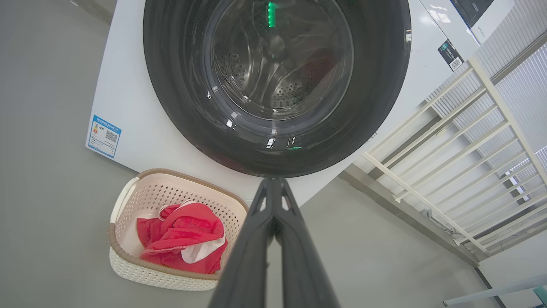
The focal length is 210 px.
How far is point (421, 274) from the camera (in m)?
1.208
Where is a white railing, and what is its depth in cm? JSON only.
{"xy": [489, 212], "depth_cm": 181.1}
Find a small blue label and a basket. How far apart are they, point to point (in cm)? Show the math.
Small blue label: at (105, 133), depth ≈ 49.4 cm
Basket: at (162, 187), depth ≈ 49.4 cm
Difference across the image ≈ 19.4 cm
Depth difference = 49.4 - 49.4 = 0.0 cm
Distance = √(difference across the image² + depth difference²) = √(19.4² + 0.0²) = 19.4 cm
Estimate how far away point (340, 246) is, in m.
0.931
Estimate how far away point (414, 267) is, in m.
1.219
